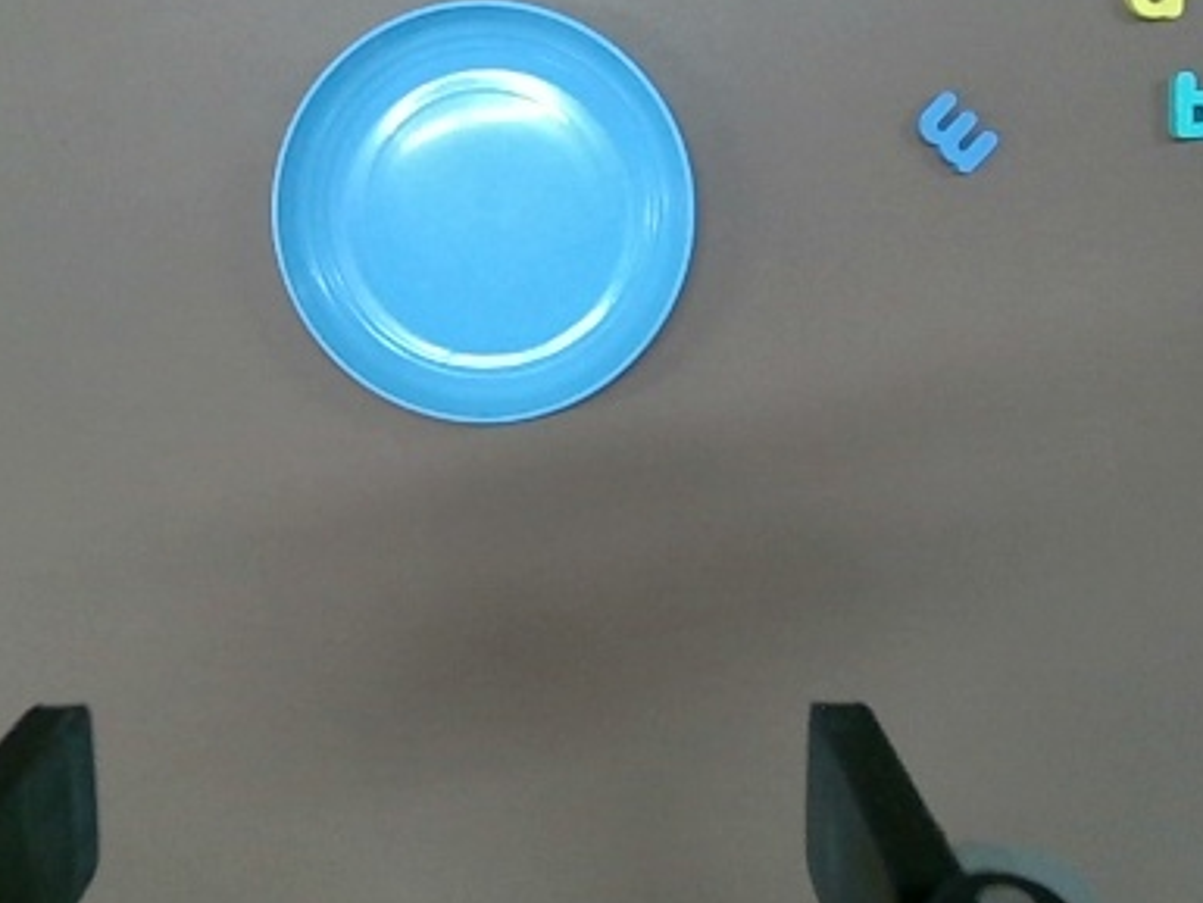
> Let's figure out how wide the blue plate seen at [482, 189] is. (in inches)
About 7.8 inches across.
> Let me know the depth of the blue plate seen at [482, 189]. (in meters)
Roughly 0.583 meters.
